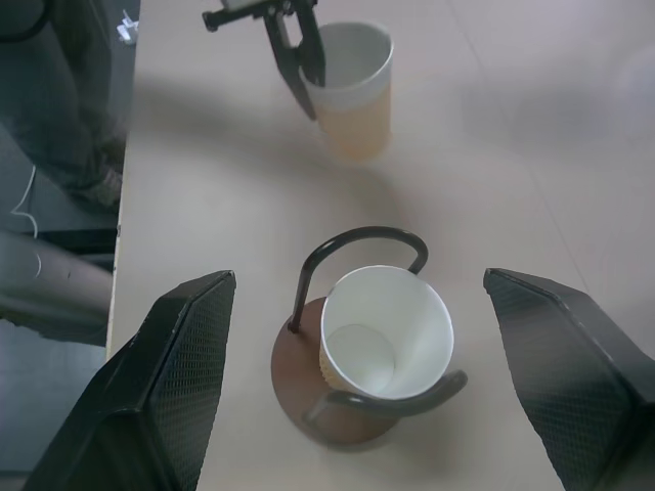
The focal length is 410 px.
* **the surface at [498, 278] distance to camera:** 9.6 cm.
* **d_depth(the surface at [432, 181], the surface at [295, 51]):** 10.0 cm.
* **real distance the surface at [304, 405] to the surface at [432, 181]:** 23.1 cm.
